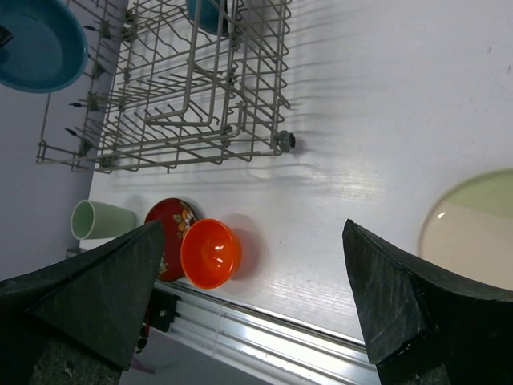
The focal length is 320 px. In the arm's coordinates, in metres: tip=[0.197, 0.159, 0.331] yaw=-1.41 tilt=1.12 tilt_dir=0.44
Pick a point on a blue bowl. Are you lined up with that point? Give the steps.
Blue bowl: pixel (43, 58)
Spot straight below the gripper: (382, 240)
Offset right in the image ≈ -0.313 m
Offset up in the image ≈ 0.210 m
Image right, in the arm's axes = (cos(yaw), sin(yaw)) = (cos(-1.41), sin(-1.41)) = (0.160, -0.987)
Image up, in the arm's axes = (-sin(yaw), cos(yaw)) = (0.987, 0.160)
Move = offset right × image right + offset up × image up = -0.313 × (0.160, -0.987) + 0.210 × (0.987, 0.160) = (0.157, 0.343) m
Target = tip + move = (0.197, 0.159) + (0.157, 0.343) = (0.354, 0.502) m
Length of the move = √(0.157² + 0.343²) = 0.377 m
Lined up (within 0.02 m)? 0.377 ≥ 0.02, so no
